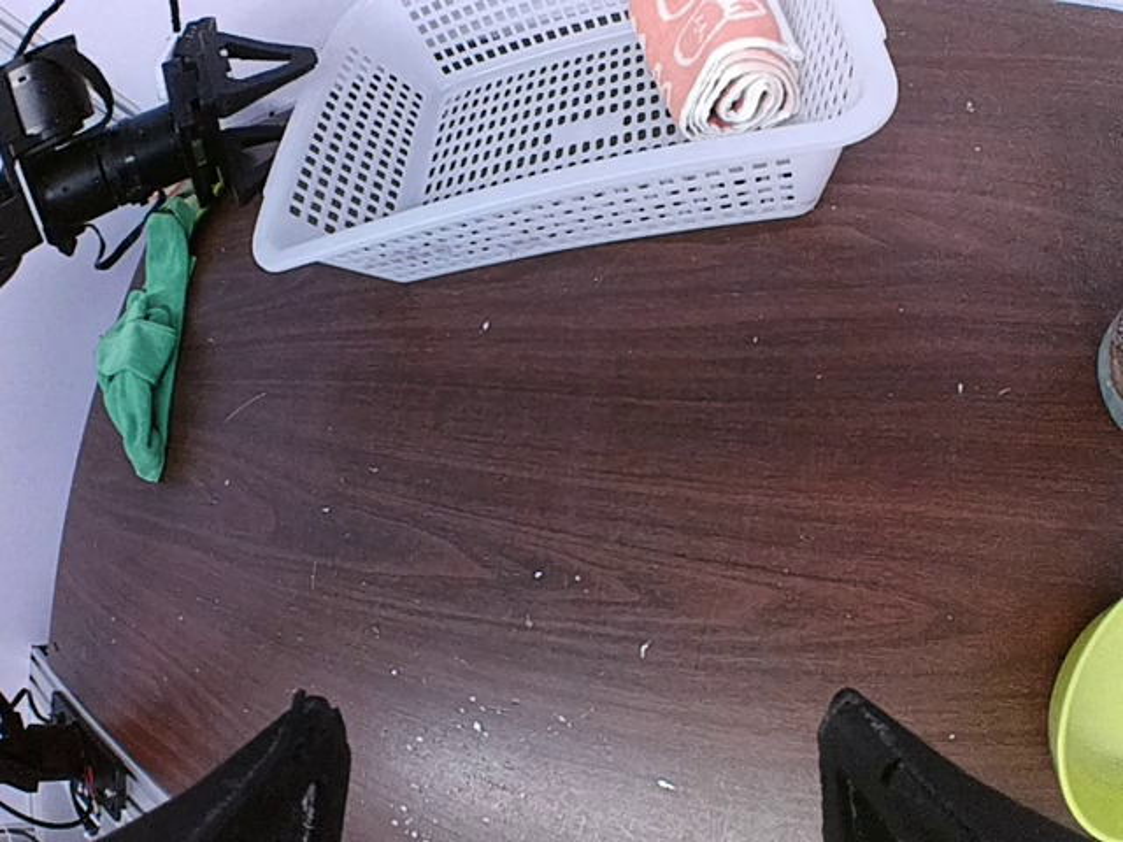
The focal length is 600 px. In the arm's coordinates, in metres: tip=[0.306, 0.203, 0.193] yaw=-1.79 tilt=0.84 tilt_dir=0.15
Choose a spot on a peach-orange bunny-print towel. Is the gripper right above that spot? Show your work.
Peach-orange bunny-print towel: pixel (723, 57)
Going straight down, the gripper lands at: (729, 663)
Offset right in the picture ≈ 0.046 m
Offset up in the picture ≈ 0.288 m
Picture right, in the arm's axes = (cos(yaw), sin(yaw)) = (cos(-1.79), sin(-1.79)) = (-0.217, -0.976)
Picture up, in the arm's axes = (-sin(yaw), cos(yaw)) = (0.976, -0.217)
Move = offset right × picture right + offset up × picture up = 0.046 × (-0.217, -0.976) + 0.288 × (0.976, -0.217) = (0.271, -0.107) m
New position = tip + move = (0.306, 0.203) + (0.271, -0.107) = (0.577, 0.096) m
Distance to move = √(0.271² + (-0.107)²) = 0.291 m
Lined up (within 0.02 m)? 0.291 ≥ 0.02, so no
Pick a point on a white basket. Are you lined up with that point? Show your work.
White basket: pixel (465, 132)
Going straight down, the gripper lands at: (729, 663)
Offset right in the picture ≈ -0.148 m
Offset up in the picture ≈ 0.367 m
Picture right, in the arm's axes = (cos(yaw), sin(yaw)) = (cos(-1.79), sin(-1.79)) = (-0.217, -0.976)
Picture up, in the arm's axes = (-sin(yaw), cos(yaw)) = (0.976, -0.217)
Move = offset right × picture right + offset up × picture up = -0.148 × (-0.217, -0.976) + 0.367 × (0.976, -0.217) = (0.390, 0.065) m
New position = tip + move = (0.306, 0.203) + (0.390, 0.065) = (0.696, 0.268) m
Distance to move = √(0.390² + 0.065²) = 0.395 m
Lined up (within 0.02 m)? 0.395 ≥ 0.02, so no
